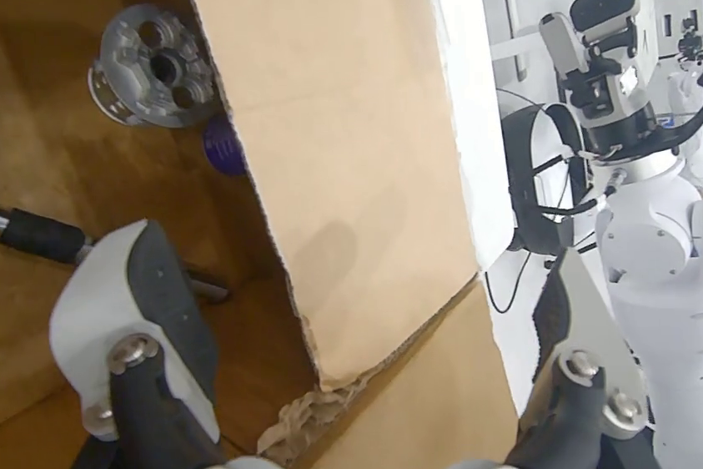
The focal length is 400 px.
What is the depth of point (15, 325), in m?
0.192
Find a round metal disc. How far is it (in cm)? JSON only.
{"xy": [151, 65], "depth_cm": 18.8}
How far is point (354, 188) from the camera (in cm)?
16.4
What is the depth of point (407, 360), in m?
0.185
